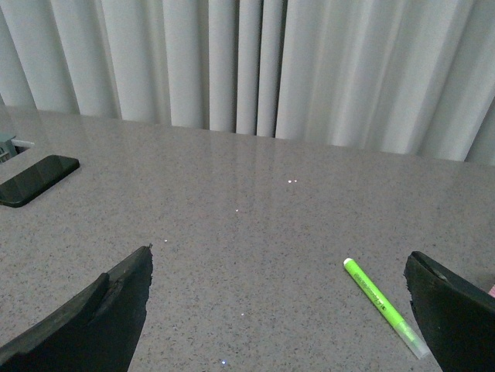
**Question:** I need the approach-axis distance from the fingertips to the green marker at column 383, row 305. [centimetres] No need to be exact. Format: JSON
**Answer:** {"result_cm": 16}

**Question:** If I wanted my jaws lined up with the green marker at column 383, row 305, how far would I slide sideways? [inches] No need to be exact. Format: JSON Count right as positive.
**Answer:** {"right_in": 6}

